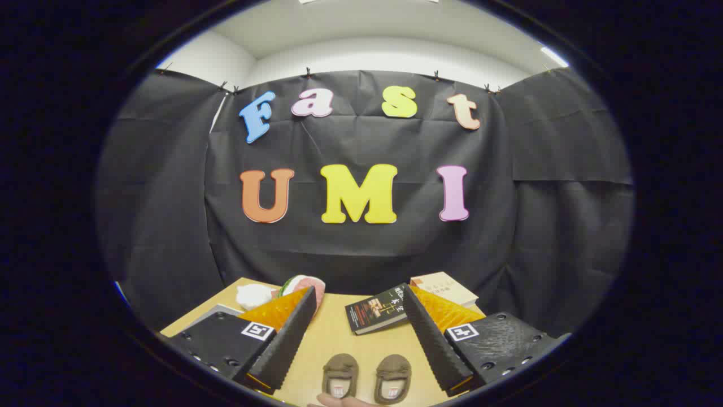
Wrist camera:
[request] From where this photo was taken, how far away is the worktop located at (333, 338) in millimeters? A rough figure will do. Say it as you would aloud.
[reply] four hundred thirty-four millimetres
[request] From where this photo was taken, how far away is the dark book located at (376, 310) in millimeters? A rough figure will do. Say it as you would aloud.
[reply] five hundred twenty-nine millimetres
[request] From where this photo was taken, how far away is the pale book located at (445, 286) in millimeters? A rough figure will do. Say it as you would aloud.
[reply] five hundred seventy-one millimetres
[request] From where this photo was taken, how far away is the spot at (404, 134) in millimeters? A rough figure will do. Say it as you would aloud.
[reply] eight hundred five millimetres
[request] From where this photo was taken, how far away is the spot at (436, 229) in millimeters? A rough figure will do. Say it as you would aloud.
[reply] eight hundred twenty-seven millimetres
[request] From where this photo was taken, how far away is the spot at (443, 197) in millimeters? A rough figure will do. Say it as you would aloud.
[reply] eight hundred eighteen millimetres
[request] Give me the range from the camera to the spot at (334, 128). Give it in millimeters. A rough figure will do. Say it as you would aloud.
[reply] eight hundred five millimetres
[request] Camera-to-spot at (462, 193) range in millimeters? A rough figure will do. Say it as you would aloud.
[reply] eight hundred ten millimetres
